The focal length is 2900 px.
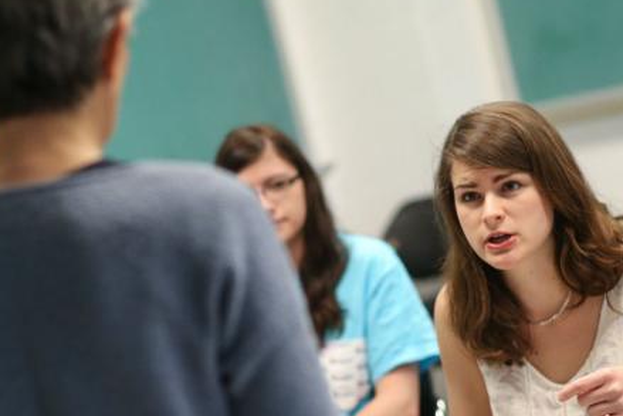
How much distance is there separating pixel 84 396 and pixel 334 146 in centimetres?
1106

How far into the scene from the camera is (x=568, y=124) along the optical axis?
12.9 m

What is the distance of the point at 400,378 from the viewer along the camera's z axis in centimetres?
643

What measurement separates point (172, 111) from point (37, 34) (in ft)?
29.8

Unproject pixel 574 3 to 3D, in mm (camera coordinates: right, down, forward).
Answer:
(1128, -878, 12477)

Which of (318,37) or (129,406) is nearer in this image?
(129,406)

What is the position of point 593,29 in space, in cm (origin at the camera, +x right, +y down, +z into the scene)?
(121, -77, 1247)

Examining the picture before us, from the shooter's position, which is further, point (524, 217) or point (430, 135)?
point (430, 135)

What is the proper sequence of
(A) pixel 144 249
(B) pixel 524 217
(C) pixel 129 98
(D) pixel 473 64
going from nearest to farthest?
(A) pixel 144 249 < (B) pixel 524 217 < (C) pixel 129 98 < (D) pixel 473 64

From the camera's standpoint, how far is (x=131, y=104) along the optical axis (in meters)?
10.9

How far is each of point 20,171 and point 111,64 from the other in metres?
0.12

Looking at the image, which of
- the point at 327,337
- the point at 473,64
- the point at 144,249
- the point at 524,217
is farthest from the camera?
the point at 473,64

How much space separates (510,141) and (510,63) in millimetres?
8204

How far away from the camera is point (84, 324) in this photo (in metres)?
2.47

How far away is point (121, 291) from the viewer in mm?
2460

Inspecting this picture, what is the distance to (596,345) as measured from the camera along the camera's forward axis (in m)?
4.90

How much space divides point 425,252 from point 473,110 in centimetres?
579

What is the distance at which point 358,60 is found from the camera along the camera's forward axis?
13.2m

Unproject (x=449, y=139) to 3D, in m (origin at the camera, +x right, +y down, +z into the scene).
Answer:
(0.24, -0.12, 5.00)

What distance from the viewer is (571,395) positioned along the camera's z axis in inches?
147

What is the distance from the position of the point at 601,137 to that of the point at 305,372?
10.3 meters

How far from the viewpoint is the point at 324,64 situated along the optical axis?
13.5m

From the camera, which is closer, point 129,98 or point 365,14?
point 129,98
